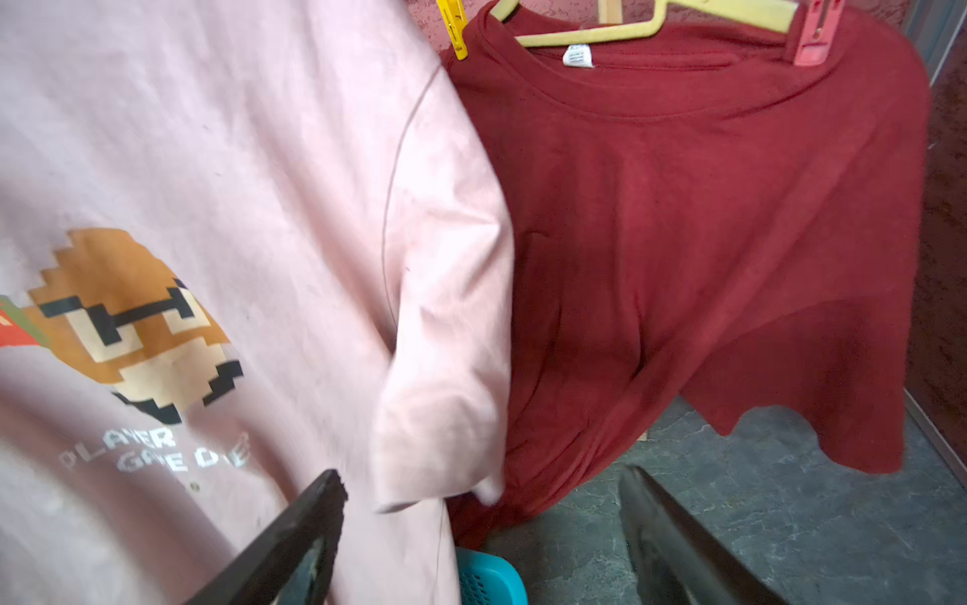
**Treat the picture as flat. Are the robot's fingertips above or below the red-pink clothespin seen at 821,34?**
In the picture, the robot's fingertips are below the red-pink clothespin seen at 821,34.

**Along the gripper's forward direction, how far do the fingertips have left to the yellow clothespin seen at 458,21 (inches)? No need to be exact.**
14 inches forward.

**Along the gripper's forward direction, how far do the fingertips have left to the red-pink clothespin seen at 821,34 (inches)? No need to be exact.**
6 inches forward.

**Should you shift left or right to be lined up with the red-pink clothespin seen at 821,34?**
The red-pink clothespin seen at 821,34? right.

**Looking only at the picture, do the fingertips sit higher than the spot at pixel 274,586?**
Yes.

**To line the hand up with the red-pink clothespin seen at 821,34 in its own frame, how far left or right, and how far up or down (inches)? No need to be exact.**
Go 7 inches to the right and 5 inches up.

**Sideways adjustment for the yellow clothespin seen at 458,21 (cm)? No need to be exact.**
Just about 2 centimetres to the left.

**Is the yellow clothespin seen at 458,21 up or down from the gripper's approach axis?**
To aim directly at the yellow clothespin seen at 458,21, the end effector must shift, in its own frame, up.

